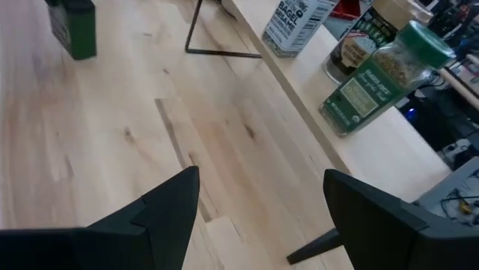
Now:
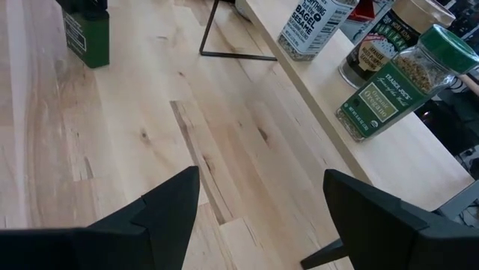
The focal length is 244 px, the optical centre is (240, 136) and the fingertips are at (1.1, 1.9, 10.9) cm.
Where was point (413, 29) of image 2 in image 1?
[392, 26]
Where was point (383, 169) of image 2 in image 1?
[365, 164]
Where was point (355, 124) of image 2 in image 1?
[337, 119]
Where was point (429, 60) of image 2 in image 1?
[407, 55]
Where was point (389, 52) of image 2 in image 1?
[370, 49]
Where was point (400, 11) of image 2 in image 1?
[380, 8]
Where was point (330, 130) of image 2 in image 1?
[314, 127]
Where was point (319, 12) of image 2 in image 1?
[302, 8]
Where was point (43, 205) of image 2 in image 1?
[19, 206]
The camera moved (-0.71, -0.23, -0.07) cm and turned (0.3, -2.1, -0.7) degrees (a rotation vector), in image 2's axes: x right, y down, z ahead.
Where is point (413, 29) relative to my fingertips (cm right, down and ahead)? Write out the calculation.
Match in image 1: (392, 26)
Lens distortion: small
With the camera's turn undone = (392, 26) rotated by (-0.3, 2.1, 0.7) degrees = (406, 27)
Parallax in x = 406 - 413 = -7 px, too small to triangulate
Depth by eye ≈ 25.2 cm
Right of the camera ≈ 18.2 cm
Down from the camera ≈ -11.2 cm
From the fingertips = (right, down, depth) - fingertips = (18.2, -11.2, 25.2) - (1.1, 1.9, 10.9) = (17.1, -13.1, 14.3) cm
Between the fingers? no
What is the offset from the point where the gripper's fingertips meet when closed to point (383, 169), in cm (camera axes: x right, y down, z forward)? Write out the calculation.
Match in image 1: (365, 164)
Lens distortion: small
With the camera's turn undone = (365, 164) rotated by (-0.3, 2.1, 0.7) degrees = (376, 167)
Parallax in x = 376 - 383 = -7 px, too small to triangulate
Depth by eye ≈ 23.8 cm
Right of the camera ≈ 14.2 cm
Down from the camera ≈ 3.3 cm
From the fingertips = (right, down, depth) - fingertips = (14.2, 3.3, 23.8) - (1.1, 1.9, 10.9) = (13.1, 1.4, 12.9) cm
Between the fingers? no
